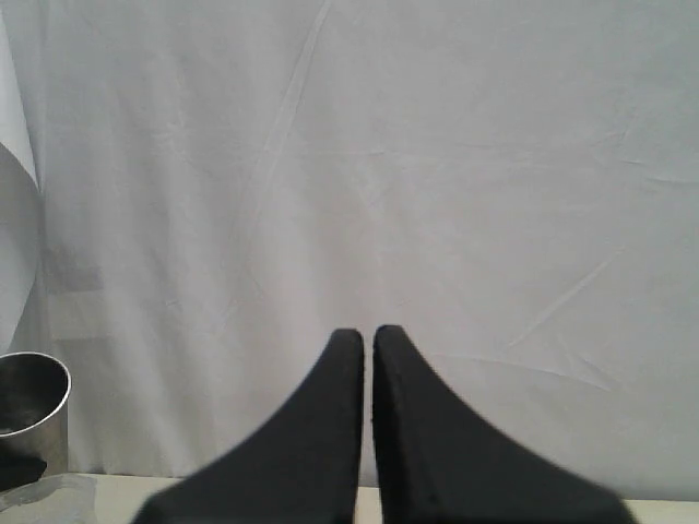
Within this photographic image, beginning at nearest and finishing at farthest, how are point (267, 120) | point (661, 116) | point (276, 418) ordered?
1. point (276, 418)
2. point (661, 116)
3. point (267, 120)

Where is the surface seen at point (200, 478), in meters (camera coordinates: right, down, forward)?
(-0.017, 0.027, 0.061)

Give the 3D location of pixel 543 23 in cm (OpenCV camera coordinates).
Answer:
(23.3, -25.9, 64.8)

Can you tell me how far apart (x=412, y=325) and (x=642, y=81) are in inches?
15.67

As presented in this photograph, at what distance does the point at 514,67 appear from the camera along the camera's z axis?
2.160 ft

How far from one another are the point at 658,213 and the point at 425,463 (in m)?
0.666

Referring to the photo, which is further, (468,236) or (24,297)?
(24,297)

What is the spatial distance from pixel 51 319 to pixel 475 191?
0.657m

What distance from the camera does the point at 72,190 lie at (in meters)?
0.808

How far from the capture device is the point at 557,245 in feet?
2.156

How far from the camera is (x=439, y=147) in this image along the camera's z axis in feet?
2.248

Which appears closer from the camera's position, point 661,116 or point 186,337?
point 661,116

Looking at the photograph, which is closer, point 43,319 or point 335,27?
point 335,27

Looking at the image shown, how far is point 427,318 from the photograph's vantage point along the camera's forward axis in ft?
2.297

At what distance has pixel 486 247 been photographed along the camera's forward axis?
2.224 feet

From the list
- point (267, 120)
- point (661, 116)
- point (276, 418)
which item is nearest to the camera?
point (276, 418)

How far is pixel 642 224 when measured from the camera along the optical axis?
24.91 inches

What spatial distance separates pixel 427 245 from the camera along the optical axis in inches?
27.37

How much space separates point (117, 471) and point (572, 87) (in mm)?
838

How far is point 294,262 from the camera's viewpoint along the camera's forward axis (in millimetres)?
738

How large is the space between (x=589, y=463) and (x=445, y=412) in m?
0.688

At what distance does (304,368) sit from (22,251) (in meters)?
0.450

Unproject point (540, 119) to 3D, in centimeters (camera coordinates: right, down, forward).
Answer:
(23.2, -14.6, 65.5)
